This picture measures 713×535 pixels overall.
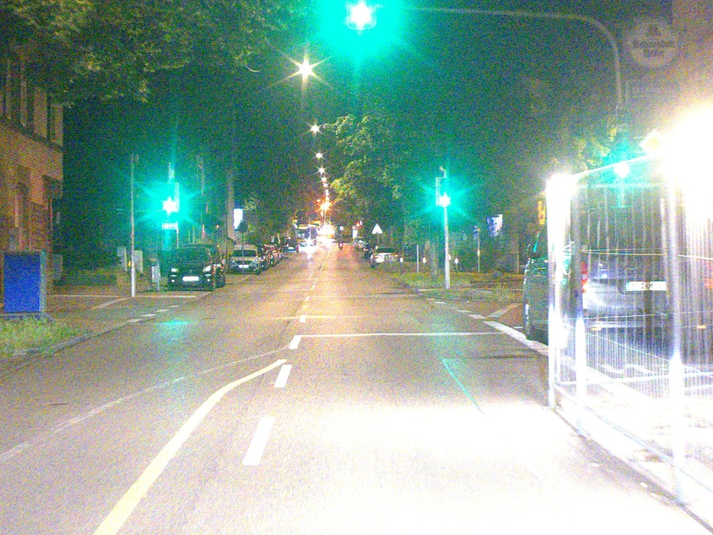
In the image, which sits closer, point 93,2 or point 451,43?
point 93,2

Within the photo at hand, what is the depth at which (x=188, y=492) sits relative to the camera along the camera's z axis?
34.0ft

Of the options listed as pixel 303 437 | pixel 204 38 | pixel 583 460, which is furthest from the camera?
pixel 204 38

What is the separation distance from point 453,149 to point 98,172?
15.3 meters

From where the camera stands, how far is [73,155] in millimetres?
53160

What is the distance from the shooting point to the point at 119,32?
26.9 metres

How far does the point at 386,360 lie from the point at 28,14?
645cm

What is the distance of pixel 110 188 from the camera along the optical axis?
63712mm

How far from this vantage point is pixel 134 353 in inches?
952

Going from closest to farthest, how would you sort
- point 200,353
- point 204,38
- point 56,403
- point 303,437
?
point 303,437
point 56,403
point 200,353
point 204,38

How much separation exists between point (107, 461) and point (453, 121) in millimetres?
46128

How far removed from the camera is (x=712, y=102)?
101ft

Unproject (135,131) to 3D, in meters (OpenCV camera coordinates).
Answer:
(-8.79, -5.38, 67.51)

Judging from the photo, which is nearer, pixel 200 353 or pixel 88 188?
pixel 200 353

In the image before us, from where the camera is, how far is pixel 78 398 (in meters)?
17.4

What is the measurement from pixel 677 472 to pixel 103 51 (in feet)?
48.2

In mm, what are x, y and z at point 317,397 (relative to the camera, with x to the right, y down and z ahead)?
(-380, 1274, 16686)

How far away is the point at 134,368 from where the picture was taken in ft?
69.0

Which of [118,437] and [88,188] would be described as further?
[88,188]

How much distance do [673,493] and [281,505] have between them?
7.92ft

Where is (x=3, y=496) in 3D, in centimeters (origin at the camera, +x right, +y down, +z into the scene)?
(-217, 140, 1042)

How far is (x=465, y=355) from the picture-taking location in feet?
73.5

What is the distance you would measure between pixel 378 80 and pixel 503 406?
43.6 meters
